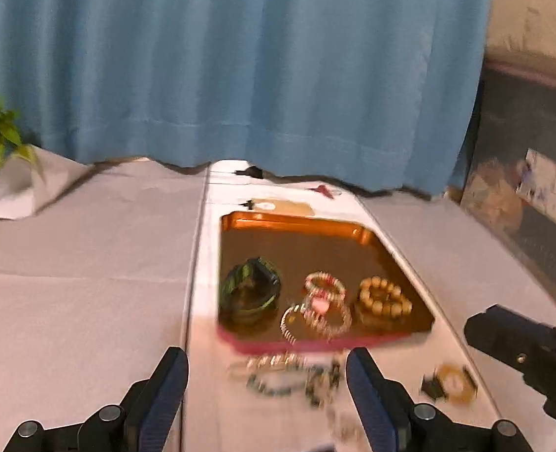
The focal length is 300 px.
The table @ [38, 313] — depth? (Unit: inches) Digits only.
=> 9.9
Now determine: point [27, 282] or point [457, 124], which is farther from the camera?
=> point [457, 124]
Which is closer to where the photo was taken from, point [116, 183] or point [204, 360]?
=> point [204, 360]
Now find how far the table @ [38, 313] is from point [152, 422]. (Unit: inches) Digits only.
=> 11.8
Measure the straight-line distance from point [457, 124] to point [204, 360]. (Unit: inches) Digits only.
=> 28.4
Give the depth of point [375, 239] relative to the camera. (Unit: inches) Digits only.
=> 18.9
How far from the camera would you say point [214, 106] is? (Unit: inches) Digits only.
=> 23.5
